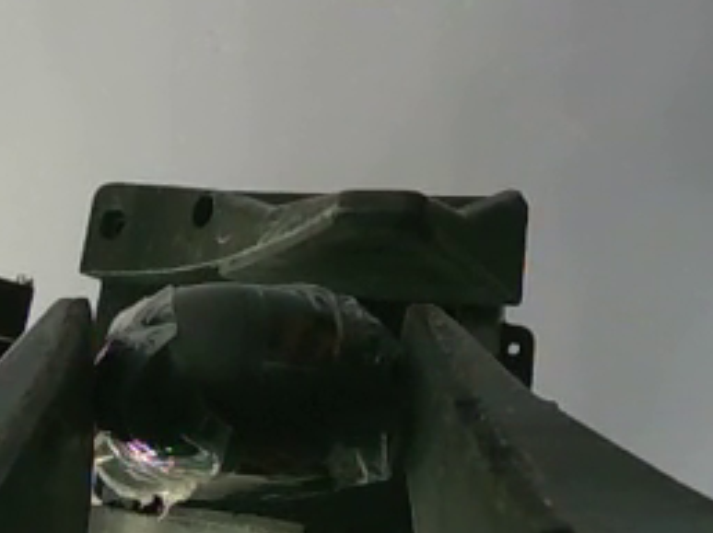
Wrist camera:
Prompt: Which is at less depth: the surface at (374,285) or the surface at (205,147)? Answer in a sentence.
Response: The surface at (374,285) is the nearer one.

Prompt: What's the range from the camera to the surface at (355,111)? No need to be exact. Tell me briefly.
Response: Roughly 0.73 m from the viewpoint.

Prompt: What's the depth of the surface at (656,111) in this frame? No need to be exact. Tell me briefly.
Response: Close to 0.73 m.

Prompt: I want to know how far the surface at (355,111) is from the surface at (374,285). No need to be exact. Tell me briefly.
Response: Looks like 0.55 m.

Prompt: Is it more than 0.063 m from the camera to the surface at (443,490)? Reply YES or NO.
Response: YES

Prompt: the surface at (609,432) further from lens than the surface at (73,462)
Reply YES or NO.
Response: YES

